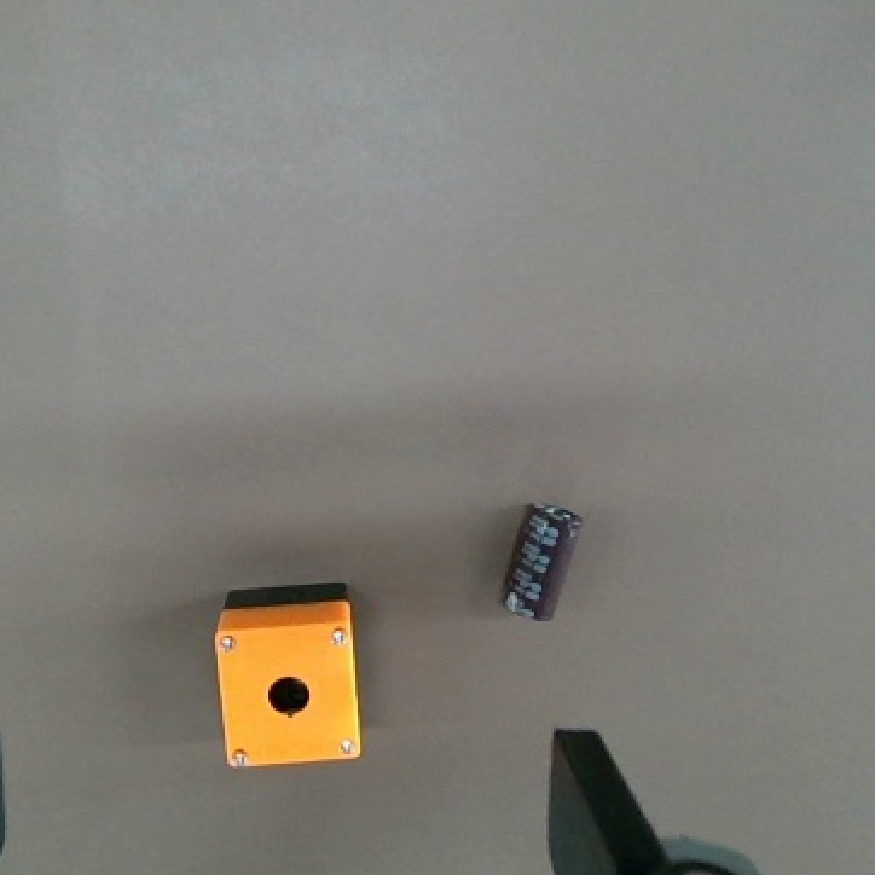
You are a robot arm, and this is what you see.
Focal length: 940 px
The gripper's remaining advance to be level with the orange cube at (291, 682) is 34 centimetres.
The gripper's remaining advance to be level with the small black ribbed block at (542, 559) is 35 centimetres.
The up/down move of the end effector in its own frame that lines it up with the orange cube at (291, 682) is 13 centimetres down.
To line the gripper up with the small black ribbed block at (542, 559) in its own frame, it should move 12 centimetres right and 6 centimetres down.
